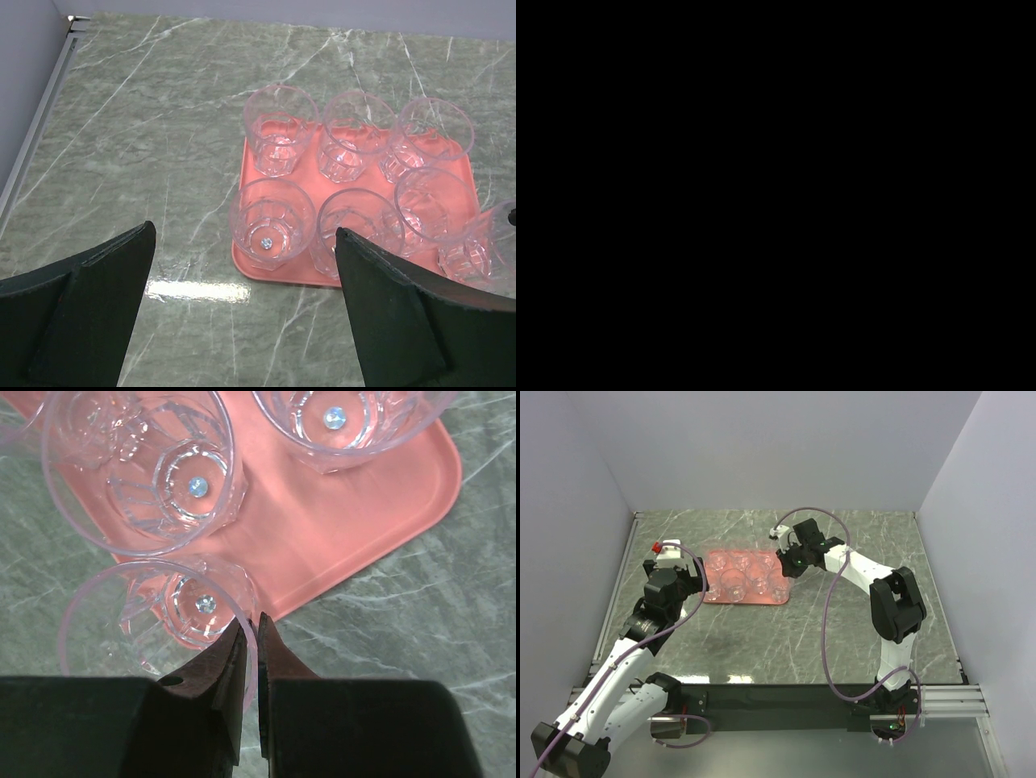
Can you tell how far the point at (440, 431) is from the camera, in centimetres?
18.9

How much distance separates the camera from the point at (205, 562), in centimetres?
22.0

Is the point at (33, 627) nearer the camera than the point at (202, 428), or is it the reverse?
point at (202, 428)

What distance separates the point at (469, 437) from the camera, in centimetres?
19.6

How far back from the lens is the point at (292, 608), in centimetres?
21.2

